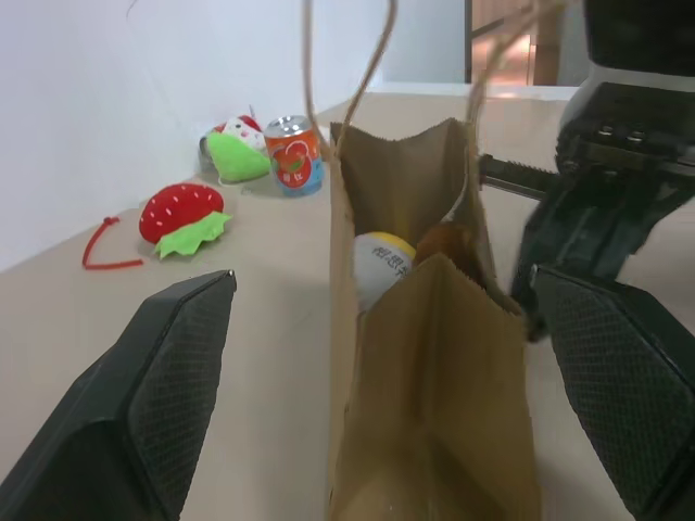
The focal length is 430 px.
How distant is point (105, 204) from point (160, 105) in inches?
6.12

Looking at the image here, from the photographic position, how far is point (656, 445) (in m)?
0.063

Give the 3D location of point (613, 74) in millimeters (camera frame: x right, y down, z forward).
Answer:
(89, -64, 144)

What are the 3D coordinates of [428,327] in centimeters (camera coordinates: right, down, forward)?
(3.1, 2.5, 16.7)

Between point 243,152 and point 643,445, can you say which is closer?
point 643,445

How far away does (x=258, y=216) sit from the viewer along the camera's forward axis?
51.5 cm

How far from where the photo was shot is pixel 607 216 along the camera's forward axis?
0.147m

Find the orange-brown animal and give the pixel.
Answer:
[444,241]

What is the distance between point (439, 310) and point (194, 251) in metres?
0.357

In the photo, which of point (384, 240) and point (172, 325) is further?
point (384, 240)

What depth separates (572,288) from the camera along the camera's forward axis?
0.086m

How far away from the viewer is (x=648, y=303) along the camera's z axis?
7.3cm

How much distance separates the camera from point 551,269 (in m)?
0.096

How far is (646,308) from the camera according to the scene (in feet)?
0.234

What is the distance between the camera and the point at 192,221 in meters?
0.468

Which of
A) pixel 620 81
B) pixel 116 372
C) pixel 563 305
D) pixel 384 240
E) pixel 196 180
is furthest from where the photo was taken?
pixel 196 180

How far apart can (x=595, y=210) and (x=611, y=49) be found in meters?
0.053

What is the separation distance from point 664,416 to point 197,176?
0.658 metres

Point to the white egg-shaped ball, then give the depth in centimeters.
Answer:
(380, 266), 25.1 centimeters
